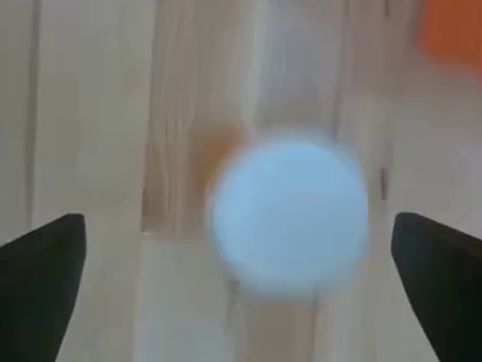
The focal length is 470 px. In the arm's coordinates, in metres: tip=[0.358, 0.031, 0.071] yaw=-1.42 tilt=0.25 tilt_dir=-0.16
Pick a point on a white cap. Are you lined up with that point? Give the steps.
White cap: at (288, 199)
Going straight down, the gripper lands at: (230, 212)
Offset right in the image ~ 0.016 m
Offset up in the image ~ 0.004 m
Image right, in the arm's axes = (cos(yaw), sin(yaw)) = (cos(-1.42), sin(-1.42)) = (0.150, -0.989)
Image up, in the arm's axes = (-sin(yaw), cos(yaw)) = (0.989, 0.150)
Move = offset right * image right + offset up * image up = 0.016 * (0.150, -0.989) + 0.004 * (0.989, 0.150) = (0.006, -0.015) m
Target = tip + move = (0.358, 0.031) + (0.006, -0.015) = (0.364, 0.016) m
Distance to move = sqrt(0.006**2 + (-0.015)**2) = 0.016 m
Lined up (within 0.02 m)? 0.016 < 0.02, so yes
